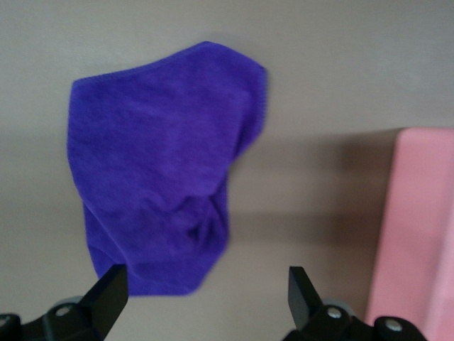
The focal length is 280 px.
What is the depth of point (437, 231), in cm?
21.1
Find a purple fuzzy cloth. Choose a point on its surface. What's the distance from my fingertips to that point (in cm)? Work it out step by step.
Where the fingertips would meet: at (210, 271), depth ~ 16.4 cm
Purple fuzzy cloth: at (158, 131), depth ~ 27.6 cm
Ahead = object depth - fingertip depth = 27.6 - 16.4 = 11.2 cm
Right of the fingertips ~ -6.0 cm
Down from the fingertips ~ -10.0 cm
Distance = sqrt(ahead**2 + right**2 + down**2) = sqrt(11.2**2 + (-6.0)**2 + (-10.0)**2) = 16.2 cm
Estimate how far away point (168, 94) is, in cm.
26.9
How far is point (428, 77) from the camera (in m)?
0.261
